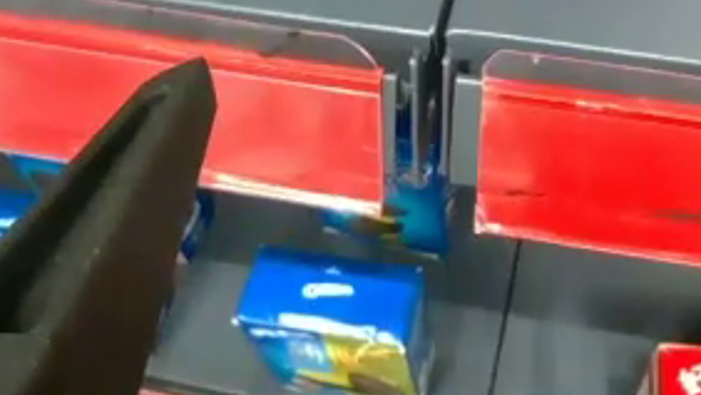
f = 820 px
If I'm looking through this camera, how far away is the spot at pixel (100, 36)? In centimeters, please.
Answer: 20.8
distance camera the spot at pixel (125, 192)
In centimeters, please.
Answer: 9.7
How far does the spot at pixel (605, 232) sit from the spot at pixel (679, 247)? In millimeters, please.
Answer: 18
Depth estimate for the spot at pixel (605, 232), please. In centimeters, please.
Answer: 19.1
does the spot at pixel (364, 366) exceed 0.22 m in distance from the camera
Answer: yes
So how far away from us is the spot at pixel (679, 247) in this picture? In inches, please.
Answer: 7.4
